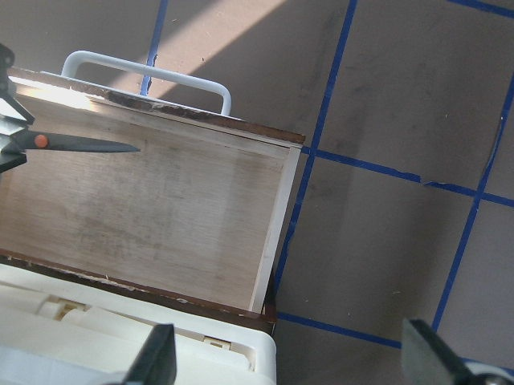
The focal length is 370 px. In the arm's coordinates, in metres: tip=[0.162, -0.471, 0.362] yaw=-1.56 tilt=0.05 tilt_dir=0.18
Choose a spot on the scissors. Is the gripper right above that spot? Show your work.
Scissors: at (18, 139)
Spot straight below the gripper: (274, 241)
Gap right in the image ≈ -0.203 m
Gap up in the image ≈ 0.099 m
Image right, in the arm's axes = (cos(yaw), sin(yaw)) = (cos(-1.56), sin(-1.56)) = (0.011, -1.000)
Image up, in the arm's axes = (-sin(yaw), cos(yaw)) = (1.000, 0.011)
Move = gap right * image right + gap up * image up = -0.203 * (0.011, -1.000) + 0.099 * (1.000, 0.011) = (0.097, 0.204) m
Goal = tip + move = (0.162, -0.471) + (0.097, 0.204) = (0.259, -0.267) m
Length of the move = sqrt(0.097^2 + 0.204^2) = 0.226 m
Lined up (within 0.02 m)? 0.226 >= 0.02, so no
